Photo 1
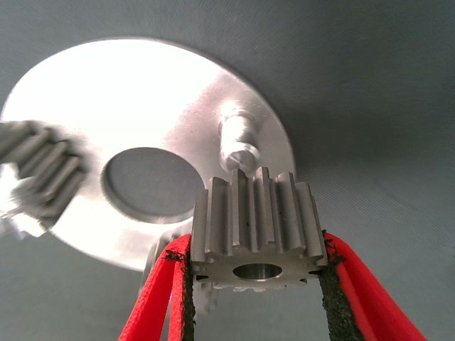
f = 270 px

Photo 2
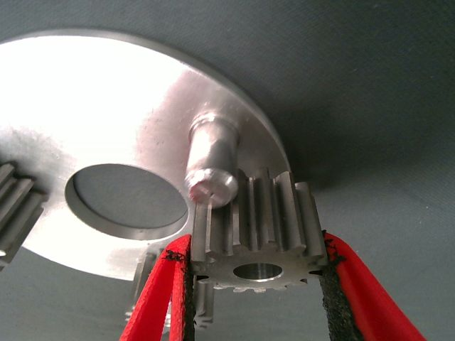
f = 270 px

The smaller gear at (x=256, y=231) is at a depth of 3 inches.
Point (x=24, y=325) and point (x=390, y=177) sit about 12 inches from each other.
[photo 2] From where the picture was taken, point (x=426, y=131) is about 4 inches away.
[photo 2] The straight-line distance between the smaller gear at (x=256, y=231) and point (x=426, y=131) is 3 inches.
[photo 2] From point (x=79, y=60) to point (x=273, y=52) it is 2 inches.
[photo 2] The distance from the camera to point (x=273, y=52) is 3 inches.
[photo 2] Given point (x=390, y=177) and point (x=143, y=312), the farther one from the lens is point (x=390, y=177).
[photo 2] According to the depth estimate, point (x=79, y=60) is 3 inches from the camera.
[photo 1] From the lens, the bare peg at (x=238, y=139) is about 4 inches away.
